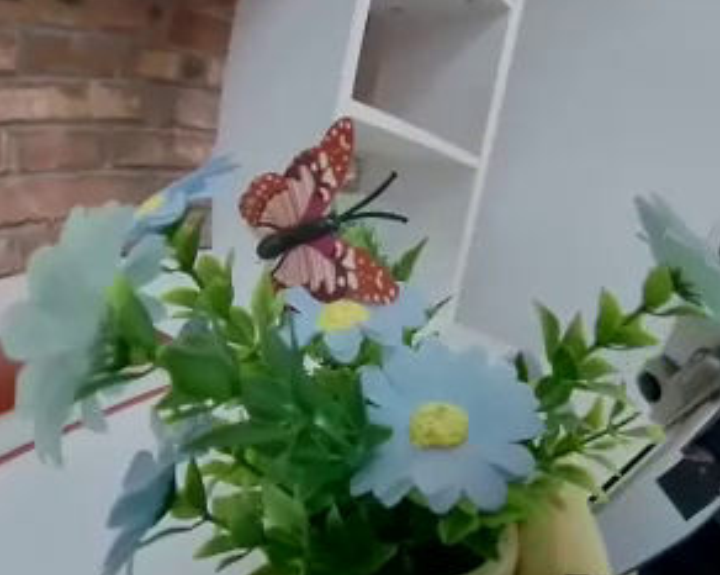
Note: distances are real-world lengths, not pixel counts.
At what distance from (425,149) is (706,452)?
0.459 m

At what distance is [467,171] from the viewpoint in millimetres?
557

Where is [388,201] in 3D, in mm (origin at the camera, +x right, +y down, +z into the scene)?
(46, -150, 664)

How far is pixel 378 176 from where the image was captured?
674 mm

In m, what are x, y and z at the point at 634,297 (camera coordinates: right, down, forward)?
(0.568, -0.011, 0.663)

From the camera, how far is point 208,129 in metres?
0.571

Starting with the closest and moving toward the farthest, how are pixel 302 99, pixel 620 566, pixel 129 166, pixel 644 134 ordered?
pixel 620 566, pixel 302 99, pixel 129 166, pixel 644 134

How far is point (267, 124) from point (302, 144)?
2.76 inches

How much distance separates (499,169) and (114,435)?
0.886 m

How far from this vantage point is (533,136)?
80.2 cm

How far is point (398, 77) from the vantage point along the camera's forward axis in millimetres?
632

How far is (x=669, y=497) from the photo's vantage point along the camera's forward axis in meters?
0.084

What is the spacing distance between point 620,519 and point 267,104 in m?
0.475

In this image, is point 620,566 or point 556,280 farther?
point 556,280

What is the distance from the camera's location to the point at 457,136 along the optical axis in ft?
1.856

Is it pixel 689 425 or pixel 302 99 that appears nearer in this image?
pixel 689 425

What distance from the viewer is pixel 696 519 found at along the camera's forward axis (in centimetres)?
7.5

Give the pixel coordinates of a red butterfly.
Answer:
(306, 208)
